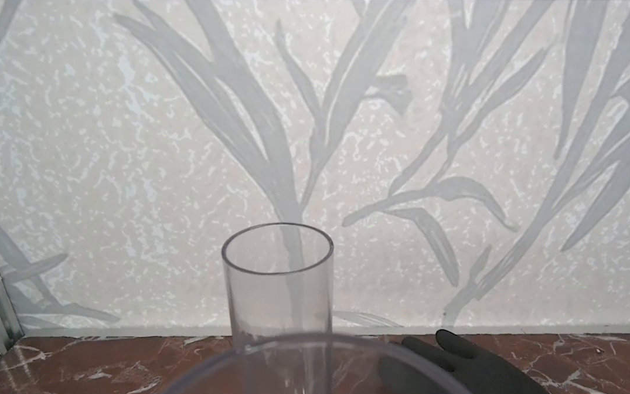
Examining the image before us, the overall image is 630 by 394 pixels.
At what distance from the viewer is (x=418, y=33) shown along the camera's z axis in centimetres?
41.9

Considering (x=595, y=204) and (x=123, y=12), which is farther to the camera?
(x=595, y=204)

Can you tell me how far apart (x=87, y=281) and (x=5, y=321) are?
0.12 m

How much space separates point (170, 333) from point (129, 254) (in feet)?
0.35

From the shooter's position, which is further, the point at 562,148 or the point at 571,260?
the point at 571,260

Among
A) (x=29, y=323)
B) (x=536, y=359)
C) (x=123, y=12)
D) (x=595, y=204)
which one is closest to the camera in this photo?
(x=123, y=12)

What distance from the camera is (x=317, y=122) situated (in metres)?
0.45

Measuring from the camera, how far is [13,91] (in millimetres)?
430

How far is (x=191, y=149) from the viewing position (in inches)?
17.83

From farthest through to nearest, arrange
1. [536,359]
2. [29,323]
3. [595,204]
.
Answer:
[29,323]
[595,204]
[536,359]

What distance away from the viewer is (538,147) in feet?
1.50

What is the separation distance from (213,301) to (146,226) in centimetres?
12.3

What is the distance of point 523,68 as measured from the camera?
43.0 centimetres

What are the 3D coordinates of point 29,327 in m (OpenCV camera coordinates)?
(-0.389, 0.167, 0.519)

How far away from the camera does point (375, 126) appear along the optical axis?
448 millimetres

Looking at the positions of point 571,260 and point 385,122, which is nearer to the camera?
point 385,122

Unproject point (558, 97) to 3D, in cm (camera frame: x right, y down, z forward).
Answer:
(26.1, -9.7, 43.9)

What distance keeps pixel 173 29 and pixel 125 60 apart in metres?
0.06

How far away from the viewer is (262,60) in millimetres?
425

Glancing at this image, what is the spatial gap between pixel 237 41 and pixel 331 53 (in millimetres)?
95

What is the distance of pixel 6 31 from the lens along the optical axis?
1.351 ft

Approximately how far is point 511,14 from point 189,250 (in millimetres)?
425

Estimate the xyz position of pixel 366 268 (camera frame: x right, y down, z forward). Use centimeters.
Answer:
(6.7, 8.8, 50.1)
